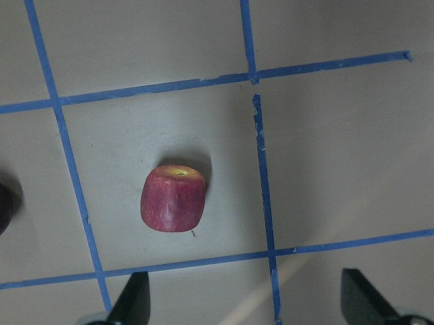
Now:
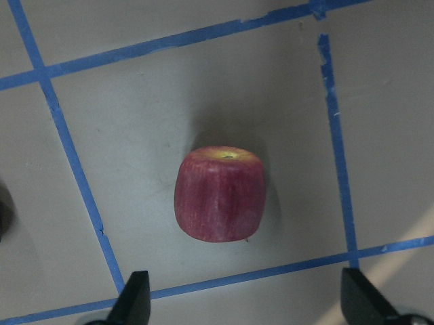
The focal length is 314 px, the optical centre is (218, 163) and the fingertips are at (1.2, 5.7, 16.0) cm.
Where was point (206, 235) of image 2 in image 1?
[158, 226]
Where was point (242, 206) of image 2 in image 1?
[184, 208]
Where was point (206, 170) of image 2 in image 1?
[162, 182]
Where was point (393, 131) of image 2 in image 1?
[303, 165]
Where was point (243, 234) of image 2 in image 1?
[184, 228]
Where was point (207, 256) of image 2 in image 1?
[164, 245]
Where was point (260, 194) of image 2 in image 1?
[199, 201]
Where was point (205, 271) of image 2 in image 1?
[162, 256]
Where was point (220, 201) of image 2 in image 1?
[170, 204]
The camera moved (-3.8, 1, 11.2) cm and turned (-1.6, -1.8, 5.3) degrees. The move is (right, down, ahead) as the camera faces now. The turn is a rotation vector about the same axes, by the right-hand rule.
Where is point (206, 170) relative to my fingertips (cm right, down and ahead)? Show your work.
Match in image 1: (162, 182)
Lens distortion: small
Corrected for the turn = (162, 182) rotated by (1.6, 1.8, -5.3) degrees = (174, 178)
Shift in x = 174 - 206 = -32 px
Pixels from centre = 174 - 218 = -44 px
Depth = (focal length * move right - pixels from centre * move ahead) / shift = (314 * (-3.8) - (-44) * 11.2) / (-32) = (-1193.2 - (-492.8)) / (-32) = -700.4 / (-32) = 21.9 cm
Right of the camera = (x - centre x) * depth / focal length = (206 - 218) * 21.9 / 314 = -0.8 cm
Down from the camera = (y - centre y) * depth / focal length = (170 - 163) * 21.9 / 314 = 0.5 cm
Offset = (right, down, depth) - fingertips = (-0.8, 0.5, 21.9) - (1.2, 5.7, 16.0) = (-2.0, -5.2, 5.9) cm
Would closing now pinch that exact spot? no
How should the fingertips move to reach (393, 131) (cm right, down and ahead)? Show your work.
Match in image 1: (303, 165)
Lens distortion: small
Corrected for the turn = (303, 165) rotated by (1.6, 1.8, -5.3) degrees = (313, 148)
Shift in x = 313 - 393 = -80 px
Pixels from centre = 313 - 218 = 95 px
Depth = (focal length * move right - pixels from centre * move ahead) / shift = (314 * (-3.8) - 95 * 11.2) / (-80) = (-1193.2 - 1064) / (-80) = -2257.2 / (-80) = 28.2 cm
Right of the camera = (x - centre x) * depth / focal length = (393 - 218) * 28.2 / 314 = 15.7 cm
Down from the camera = (y - centre y) * depth / focal length = (131 - 163) * 28.2 / 314 = -2.9 cm
Offset = (right, down, depth) - fingertips = (15.7, -2.9, 28.2) - (1.2, 5.7, 16.0) = (14.5, -8.6, 12.2) cm
Would closing now pinch that exact spot? no
